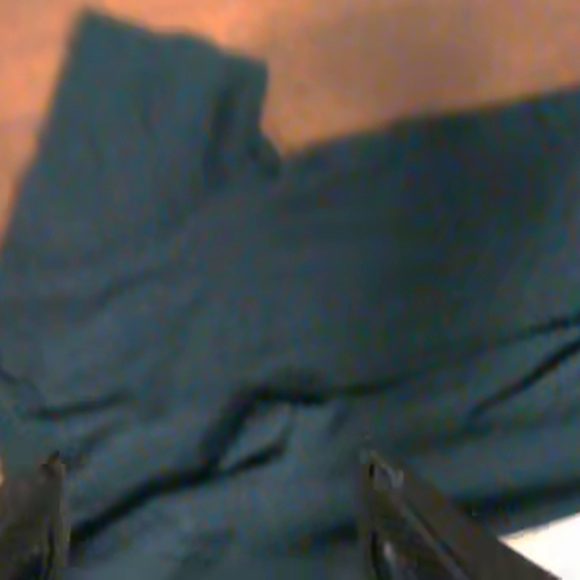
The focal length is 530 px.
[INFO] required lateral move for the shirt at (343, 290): right
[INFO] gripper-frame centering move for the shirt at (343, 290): right by 7.7 centimetres, down by 6.5 centimetres
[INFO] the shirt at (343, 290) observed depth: 31.3 centimetres
